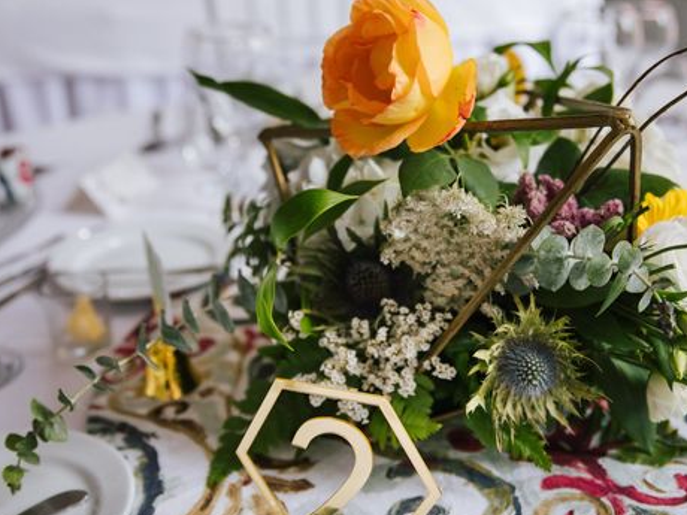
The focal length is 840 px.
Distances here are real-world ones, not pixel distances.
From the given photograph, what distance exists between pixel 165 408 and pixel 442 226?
0.31 m

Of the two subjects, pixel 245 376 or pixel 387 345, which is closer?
pixel 387 345

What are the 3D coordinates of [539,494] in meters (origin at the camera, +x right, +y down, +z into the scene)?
(0.14, 0.17, 0.59)

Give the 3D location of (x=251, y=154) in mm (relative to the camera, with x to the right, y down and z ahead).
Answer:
(-142, -160, 1319)

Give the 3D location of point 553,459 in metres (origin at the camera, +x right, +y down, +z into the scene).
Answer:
(0.16, 0.15, 0.62)

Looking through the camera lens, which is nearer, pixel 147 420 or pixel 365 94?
pixel 365 94

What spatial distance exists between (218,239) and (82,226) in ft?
0.68

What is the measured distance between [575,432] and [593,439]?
18 mm

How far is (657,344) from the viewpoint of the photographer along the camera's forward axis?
1.77 ft

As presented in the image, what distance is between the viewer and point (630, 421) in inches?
23.1

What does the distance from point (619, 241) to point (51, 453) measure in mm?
443

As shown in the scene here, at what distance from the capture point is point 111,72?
7.65 ft

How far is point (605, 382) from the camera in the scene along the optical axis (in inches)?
23.0

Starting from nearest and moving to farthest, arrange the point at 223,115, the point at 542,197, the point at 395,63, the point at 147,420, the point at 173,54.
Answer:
the point at 395,63, the point at 542,197, the point at 147,420, the point at 223,115, the point at 173,54

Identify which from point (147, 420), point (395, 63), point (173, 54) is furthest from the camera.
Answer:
point (173, 54)

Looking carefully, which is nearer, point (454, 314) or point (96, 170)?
point (454, 314)

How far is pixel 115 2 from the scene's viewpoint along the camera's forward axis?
2259 millimetres

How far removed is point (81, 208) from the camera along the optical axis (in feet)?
3.90

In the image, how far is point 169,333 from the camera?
0.61 metres

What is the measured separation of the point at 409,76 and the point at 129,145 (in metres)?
1.03

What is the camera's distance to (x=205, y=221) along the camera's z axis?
3.69 ft

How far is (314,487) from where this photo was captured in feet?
2.02
